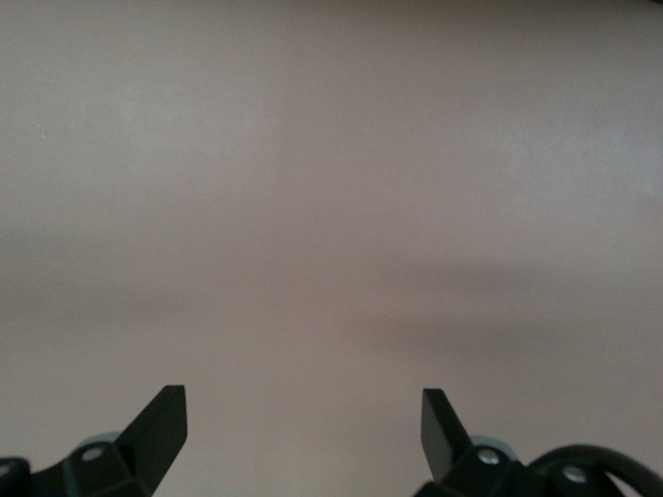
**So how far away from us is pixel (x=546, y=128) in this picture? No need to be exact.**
Roughly 501 millimeters.

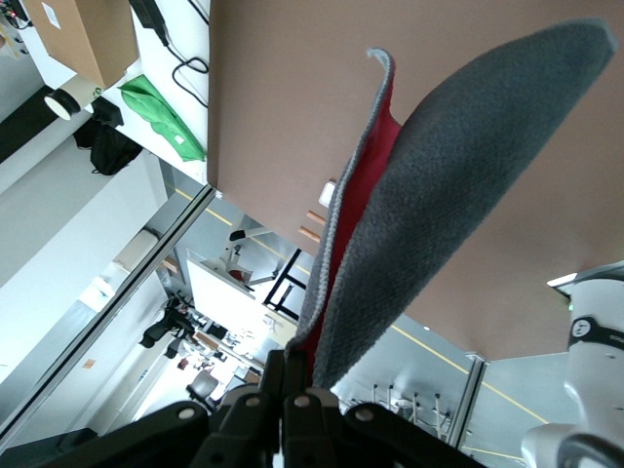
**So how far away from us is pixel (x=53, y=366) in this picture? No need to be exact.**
Roughly 1008 millimeters.

